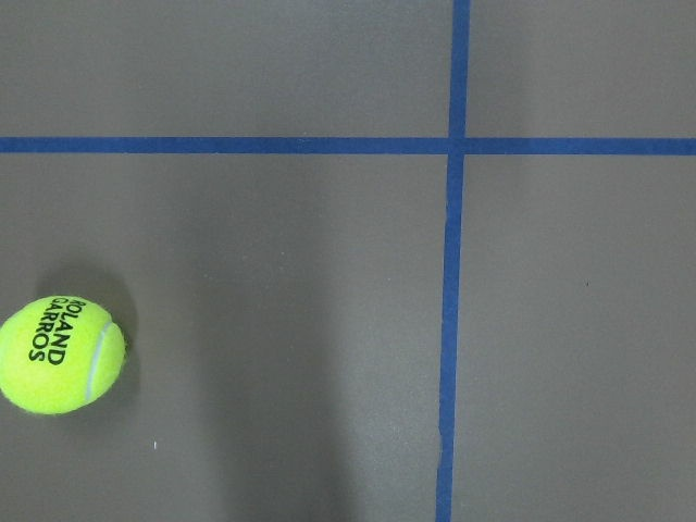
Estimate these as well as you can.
Is the gap between the camera and pixel (82,81) smaller than 50 centimetres?

Yes

Tell me how far into the scene pixel (419,188) sits, measured from the camera. (in centimetres)

I'd say 31.1 centimetres.

What's the distance from my viewpoint to pixel (589,273), in centimetres?

Its depth is about 31.0 centimetres.

